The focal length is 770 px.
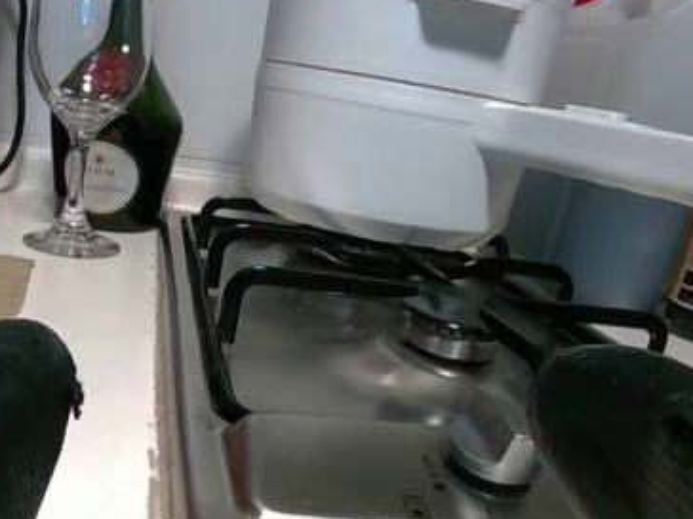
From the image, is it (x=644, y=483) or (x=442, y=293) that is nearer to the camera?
(x=644, y=483)

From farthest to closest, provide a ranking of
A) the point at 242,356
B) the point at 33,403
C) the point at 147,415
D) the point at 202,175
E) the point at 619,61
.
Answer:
the point at 202,175, the point at 619,61, the point at 242,356, the point at 147,415, the point at 33,403

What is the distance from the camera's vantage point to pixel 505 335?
346mm

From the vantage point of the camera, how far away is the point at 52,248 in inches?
19.02

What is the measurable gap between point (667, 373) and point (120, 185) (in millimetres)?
509

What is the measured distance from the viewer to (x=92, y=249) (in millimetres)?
494

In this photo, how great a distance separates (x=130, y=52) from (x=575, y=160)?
28.4 centimetres

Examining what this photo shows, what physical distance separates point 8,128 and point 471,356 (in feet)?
1.442

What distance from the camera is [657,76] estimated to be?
22.35 inches

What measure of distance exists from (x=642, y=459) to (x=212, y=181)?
61.3cm

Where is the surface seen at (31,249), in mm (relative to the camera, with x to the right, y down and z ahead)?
(-205, -7, 483)

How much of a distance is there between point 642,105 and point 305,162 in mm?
257

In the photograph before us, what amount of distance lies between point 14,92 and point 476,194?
0.384 metres

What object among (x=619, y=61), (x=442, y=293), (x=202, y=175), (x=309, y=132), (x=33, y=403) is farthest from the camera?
(x=202, y=175)

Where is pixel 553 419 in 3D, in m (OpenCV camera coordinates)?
(0.026, 0.020, 0.099)

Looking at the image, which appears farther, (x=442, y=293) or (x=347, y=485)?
(x=442, y=293)

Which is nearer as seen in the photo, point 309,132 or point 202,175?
point 309,132

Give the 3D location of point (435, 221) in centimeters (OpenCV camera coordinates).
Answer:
(5.2, -2.2, 47.3)

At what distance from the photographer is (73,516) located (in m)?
0.213

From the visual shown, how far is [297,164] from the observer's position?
477 mm

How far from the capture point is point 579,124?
17.04 inches

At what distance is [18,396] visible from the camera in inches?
3.02

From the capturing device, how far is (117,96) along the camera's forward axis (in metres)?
0.497
